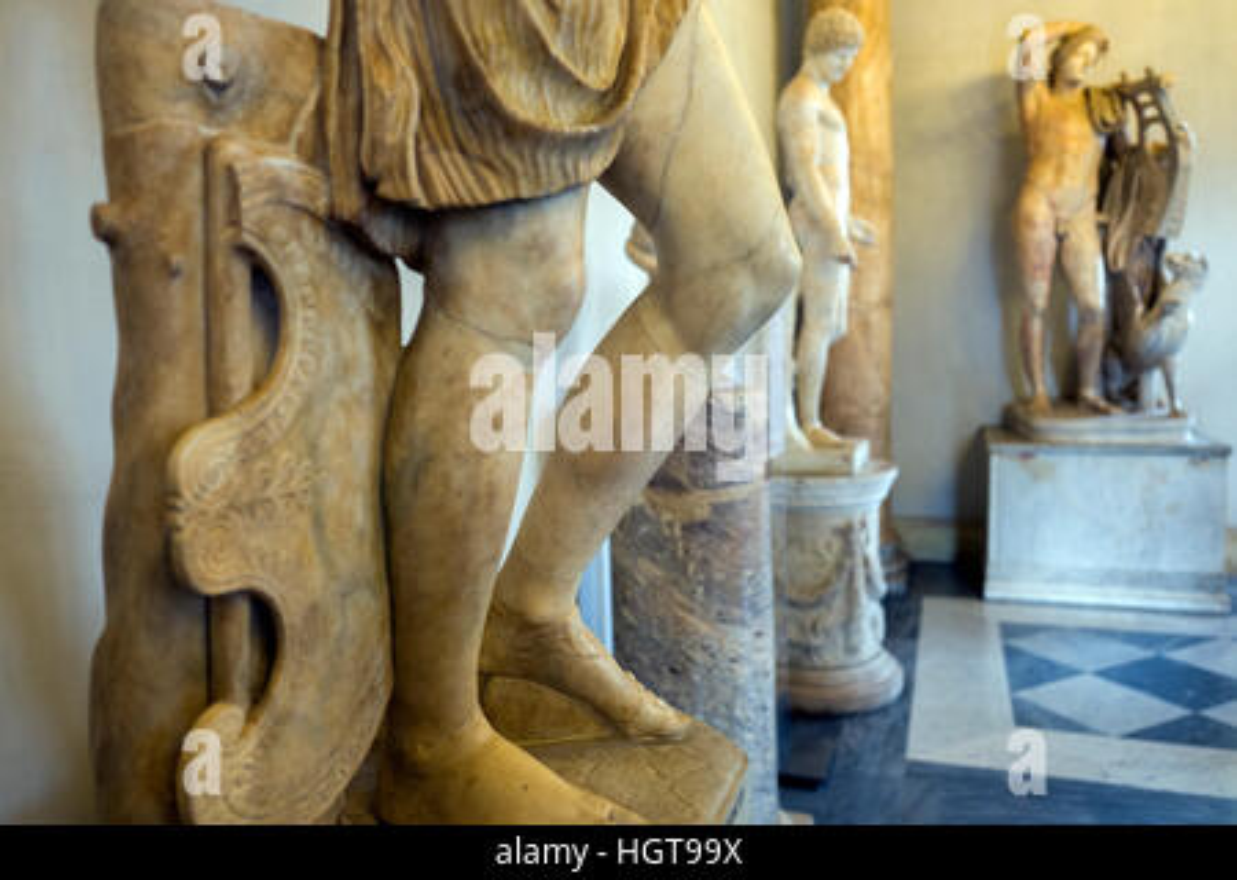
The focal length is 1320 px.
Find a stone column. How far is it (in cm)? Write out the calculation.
Pixel: (707, 603)
Edges: (713, 400), (746, 818)
Size in pixels = sqrt((746 - 713)**2 + (818 - 400)**2) = 419 px
True size ~ 105.2 cm
Depth = focal length * true size / size in pixels = 1320 * 105.2 / 419 = 331.4 cm
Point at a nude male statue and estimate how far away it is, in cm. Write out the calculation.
Pixel: (817, 213)
Edges: (806, 449), (828, 9)
Size in pixels = sqrt((828 - 806)**2 + (449 - 9)**2) = 441 px
True size ~ 161.7 cm
Depth = focal length * true size / size in pixels = 1320 * 161.7 / 441 = 484.0 cm
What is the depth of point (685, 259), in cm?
228.9
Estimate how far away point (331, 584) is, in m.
2.14
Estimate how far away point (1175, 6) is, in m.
6.33
